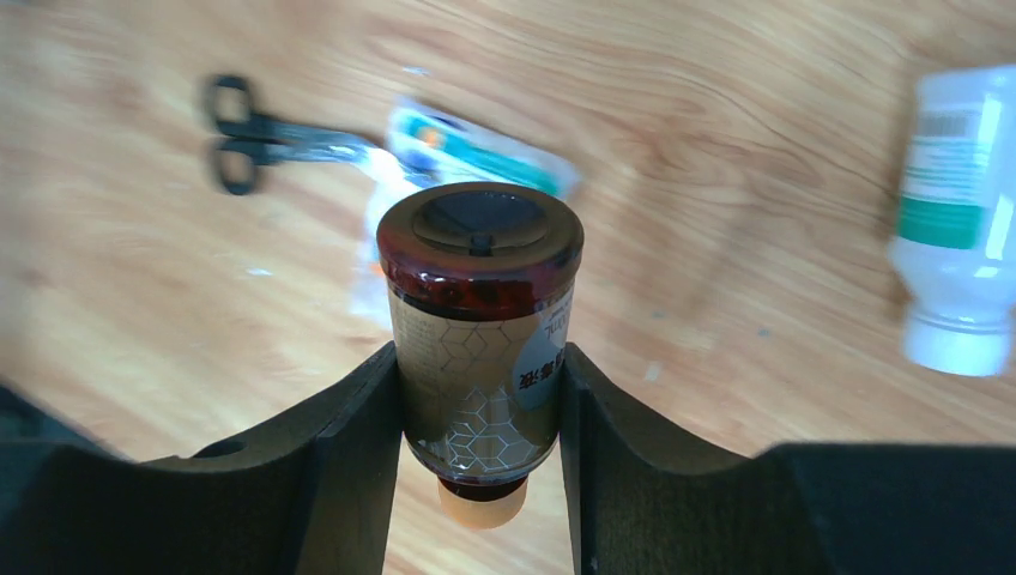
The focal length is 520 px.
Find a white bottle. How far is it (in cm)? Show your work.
Position in the image: (954, 242)
Edge pixels: (952, 71), (952, 373)
Size in the image = 373 - 71 = 302 px
Real size ~ 10.0 cm
Depth = focal length * real size / size in the image = 520 * 10.0 / 302 = 17.2 cm
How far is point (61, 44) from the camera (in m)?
0.30
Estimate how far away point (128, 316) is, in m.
0.35
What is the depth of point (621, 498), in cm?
6.7
